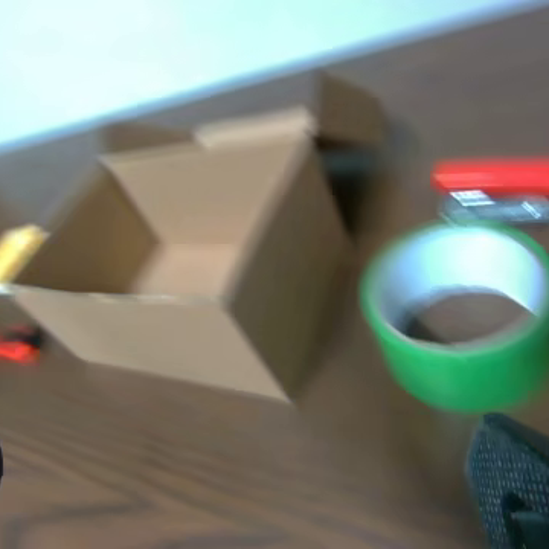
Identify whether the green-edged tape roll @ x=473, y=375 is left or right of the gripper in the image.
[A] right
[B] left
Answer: A
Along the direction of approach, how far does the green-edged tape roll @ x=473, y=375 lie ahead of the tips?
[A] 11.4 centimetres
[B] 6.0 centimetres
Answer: A
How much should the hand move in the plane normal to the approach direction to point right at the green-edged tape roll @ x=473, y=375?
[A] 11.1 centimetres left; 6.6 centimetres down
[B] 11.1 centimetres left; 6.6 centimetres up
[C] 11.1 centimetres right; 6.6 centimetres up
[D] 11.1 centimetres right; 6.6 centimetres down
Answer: D
